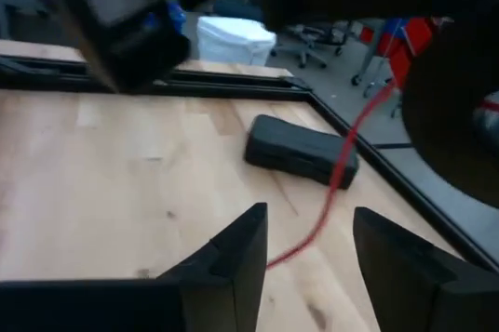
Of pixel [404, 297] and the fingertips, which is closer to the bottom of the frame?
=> Pixel [404, 297] is closer to the bottom edge than the fingertips.
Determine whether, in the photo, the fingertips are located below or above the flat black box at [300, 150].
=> In the photo, the fingertips are below the flat black box at [300, 150].
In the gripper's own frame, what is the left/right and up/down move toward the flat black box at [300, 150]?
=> In gripper coordinates, pointing the fingers straight at the flat black box at [300, 150] calls for a shift of 0.9 cm to the right and 6.5 cm down.
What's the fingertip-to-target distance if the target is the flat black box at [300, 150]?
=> Measured at the fingertips, my distance to the flat black box at [300, 150] is 29.3 cm.
